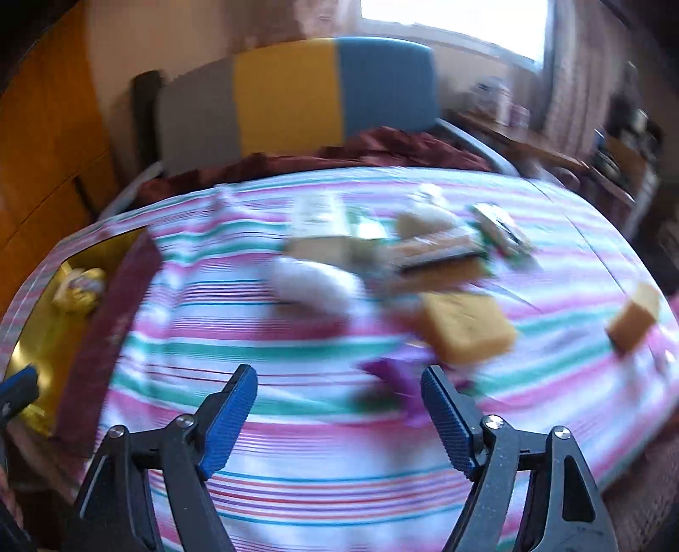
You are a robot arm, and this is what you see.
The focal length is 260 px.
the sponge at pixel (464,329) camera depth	0.15 metres
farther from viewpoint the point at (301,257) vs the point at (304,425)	the point at (301,257)
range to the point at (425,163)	0.57 metres
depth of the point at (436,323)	0.16 metres
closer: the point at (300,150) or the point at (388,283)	the point at (388,283)
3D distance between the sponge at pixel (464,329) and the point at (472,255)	0.08 metres
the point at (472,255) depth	0.19 metres
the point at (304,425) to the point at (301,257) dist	0.14 metres
